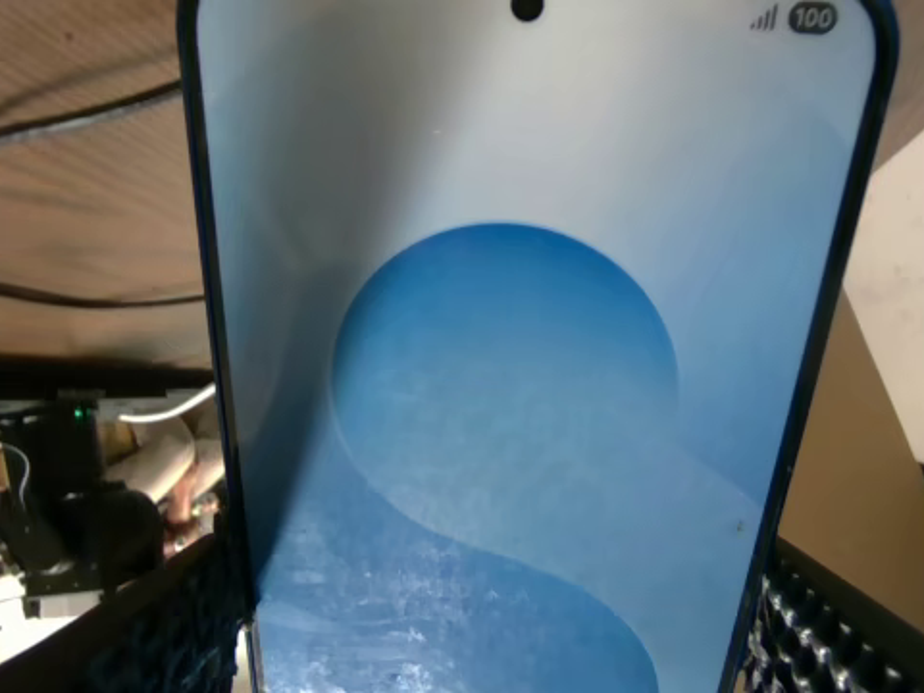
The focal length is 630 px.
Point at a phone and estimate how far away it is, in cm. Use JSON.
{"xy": [532, 185], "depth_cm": 6.9}
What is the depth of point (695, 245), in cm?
7.1
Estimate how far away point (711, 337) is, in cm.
7.4
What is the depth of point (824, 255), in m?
0.07
